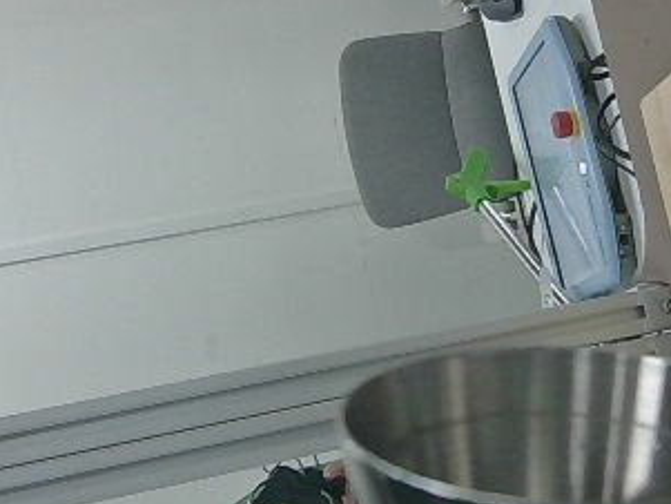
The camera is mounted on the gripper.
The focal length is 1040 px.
What is the distance between the camera and the spot at (502, 233)?

1.27 meters.

Estimate the distance between the camera and the spot at (275, 146).

2.71 meters.

Estimate the true distance between the spot at (446, 119) and the spot at (253, 170).

0.59 meters.

What's farther from the viewpoint: the spot at (253, 170) or the spot at (293, 415)?

The spot at (253, 170).

Give me the direct distance from the spot at (166, 299) to the spot at (293, 415).

2.00 meters.

